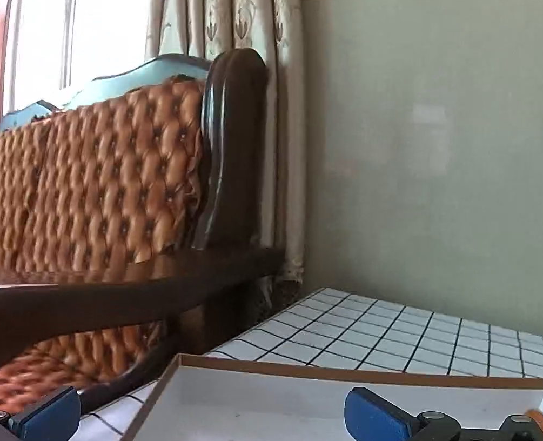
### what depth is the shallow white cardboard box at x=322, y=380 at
It's about 0.288 metres away.

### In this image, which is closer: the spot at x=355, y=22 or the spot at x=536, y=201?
The spot at x=536, y=201 sits closer.

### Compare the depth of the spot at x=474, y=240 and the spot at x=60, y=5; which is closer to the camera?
That's the spot at x=474, y=240.

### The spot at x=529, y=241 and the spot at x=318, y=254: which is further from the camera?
The spot at x=318, y=254 lies farther out.

